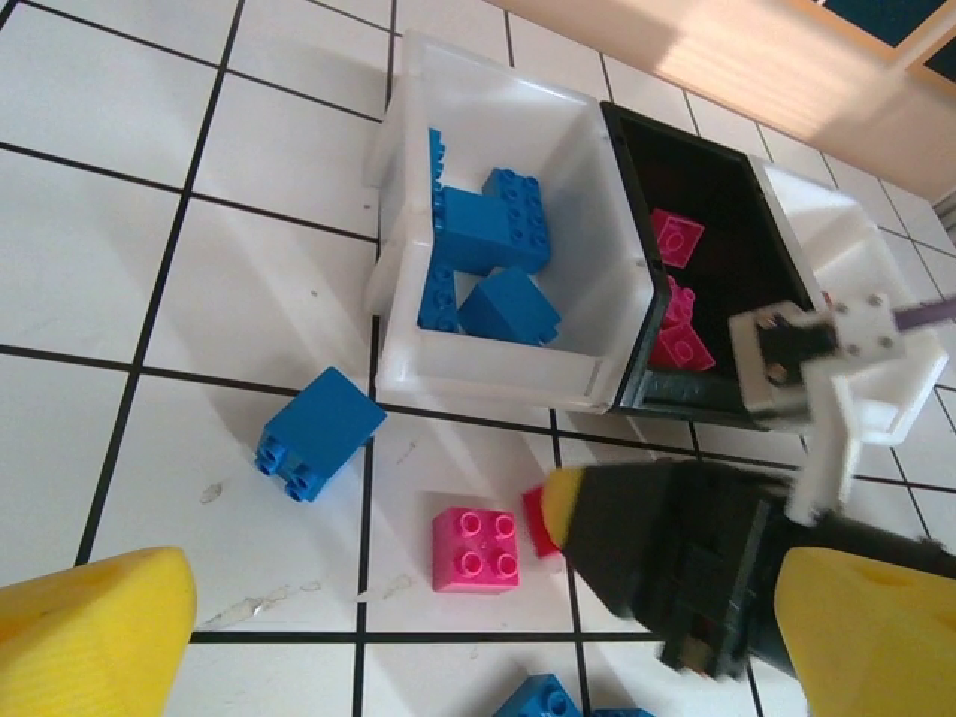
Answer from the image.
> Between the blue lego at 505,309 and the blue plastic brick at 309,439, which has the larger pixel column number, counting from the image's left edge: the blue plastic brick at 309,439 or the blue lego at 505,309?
The blue lego.
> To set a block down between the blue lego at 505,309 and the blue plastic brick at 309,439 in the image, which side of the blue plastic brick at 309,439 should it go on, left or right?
Right.
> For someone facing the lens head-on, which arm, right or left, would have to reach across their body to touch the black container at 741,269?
Right.
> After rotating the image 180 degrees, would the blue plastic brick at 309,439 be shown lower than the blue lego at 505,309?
No.
